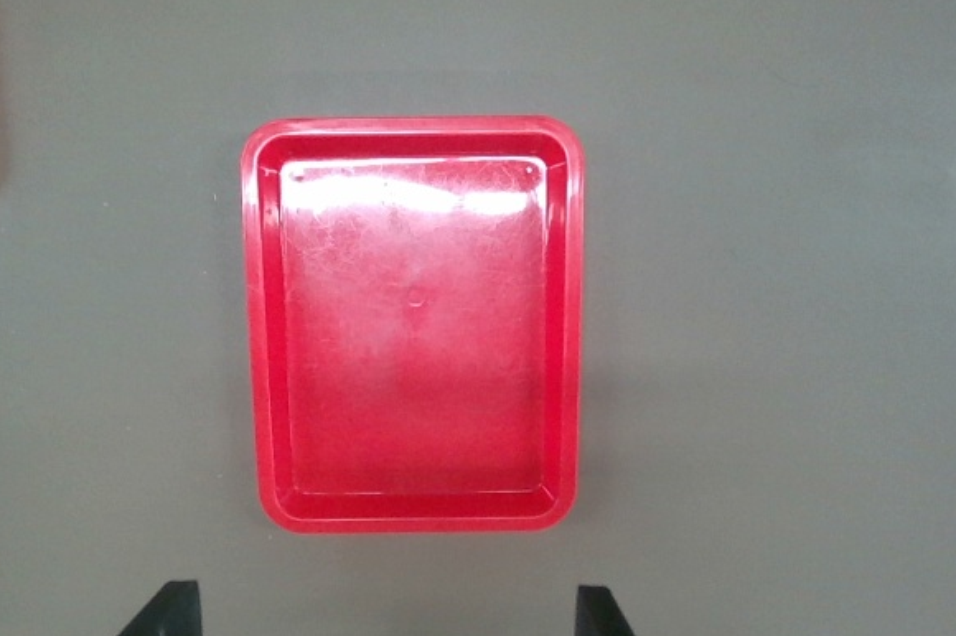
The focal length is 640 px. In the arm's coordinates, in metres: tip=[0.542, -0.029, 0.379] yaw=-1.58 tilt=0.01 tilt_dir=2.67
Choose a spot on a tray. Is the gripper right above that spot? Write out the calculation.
Tray: at (412, 246)
Where the gripper would land: (423, 380)
Offset right in the picture ~ -0.007 m
Offset up in the picture ~ 0.113 m
Picture right, in the arm's axes = (cos(yaw), sin(yaw)) = (cos(-1.58), sin(-1.58)) = (-0.009, -1.000)
Picture up, in the arm's axes = (-sin(yaw), cos(yaw)) = (1.000, -0.009)
Move = offset right * picture right + offset up * picture up = -0.007 * (-0.009, -1.000) + 0.113 * (1.000, -0.009) = (0.113, 0.006) m
Target = tip + move = (0.542, -0.029) + (0.113, 0.006) = (0.655, -0.023) m
Length of the move = sqrt(0.113**2 + 0.006**2) = 0.113 m
Lined up (within 0.02 m)? 0.113 >= 0.02, so no
